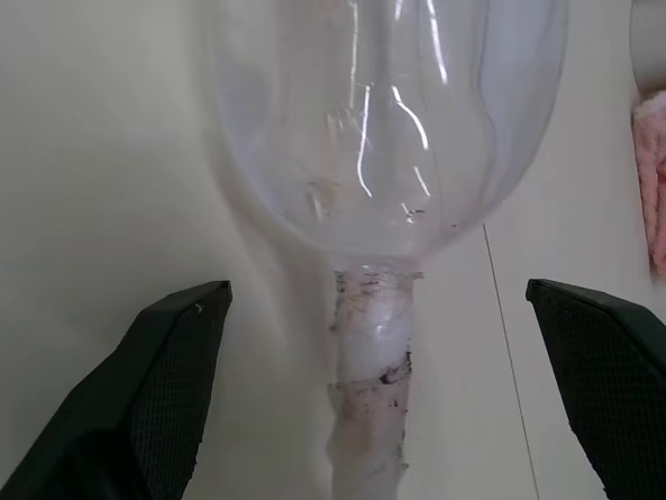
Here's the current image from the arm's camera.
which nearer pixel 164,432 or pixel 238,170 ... pixel 164,432
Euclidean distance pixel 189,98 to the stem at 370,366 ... 7.1 centimeters
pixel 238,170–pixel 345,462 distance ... 6.6 centimeters
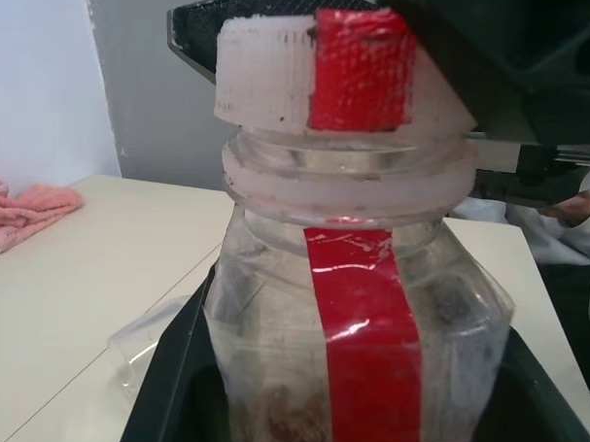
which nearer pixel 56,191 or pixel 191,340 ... pixel 191,340
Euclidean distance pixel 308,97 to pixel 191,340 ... 4.5 centimeters
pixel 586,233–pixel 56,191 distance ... 101.0 centimeters
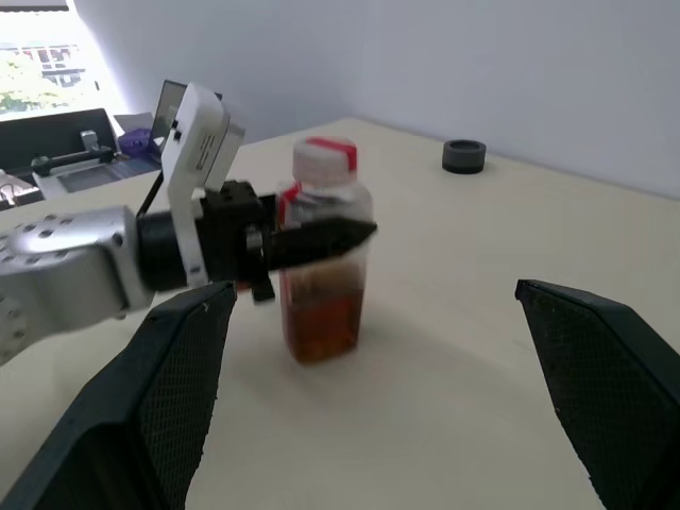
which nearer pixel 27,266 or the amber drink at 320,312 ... pixel 27,266
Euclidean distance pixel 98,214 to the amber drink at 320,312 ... 13.9 centimeters
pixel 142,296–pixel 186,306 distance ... 16.5 centimeters
